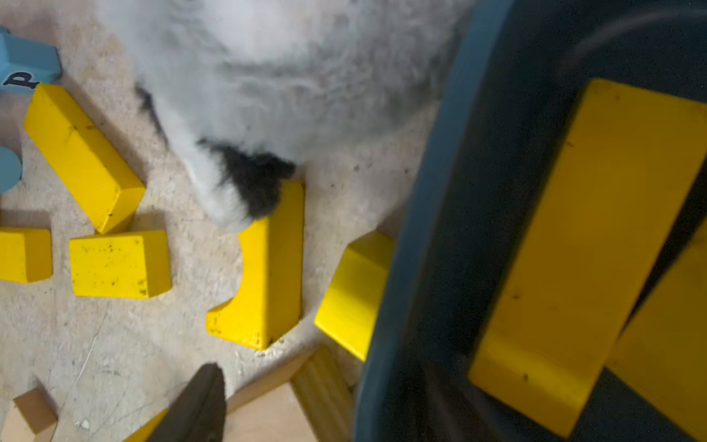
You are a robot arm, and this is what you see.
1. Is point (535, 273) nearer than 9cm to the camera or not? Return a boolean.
False
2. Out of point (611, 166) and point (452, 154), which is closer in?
Point (452, 154).
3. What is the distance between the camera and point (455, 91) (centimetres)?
6.9cm.
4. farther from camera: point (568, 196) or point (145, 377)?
Point (145, 377).
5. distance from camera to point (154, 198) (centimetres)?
18.8cm.
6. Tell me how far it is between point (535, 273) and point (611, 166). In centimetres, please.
3.3cm.
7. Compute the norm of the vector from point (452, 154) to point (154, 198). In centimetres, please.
17.1cm.
